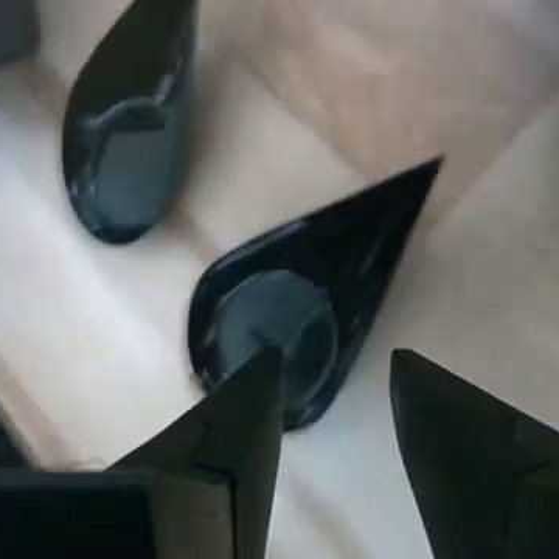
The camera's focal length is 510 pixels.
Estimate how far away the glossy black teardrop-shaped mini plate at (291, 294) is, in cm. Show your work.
Actual size ≈ 3.3 cm
Opposite edges: (253, 241), (380, 302)
Apparent size = sqrt((380 - 253)^2 + (302 - 241)^2) = 141 px
Distance from the camera = focal length * actual size / apparent size = 510 * 3.3 / 141 = 11.9 cm
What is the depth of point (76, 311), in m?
0.181
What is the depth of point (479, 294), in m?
0.110
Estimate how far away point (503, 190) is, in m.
0.105
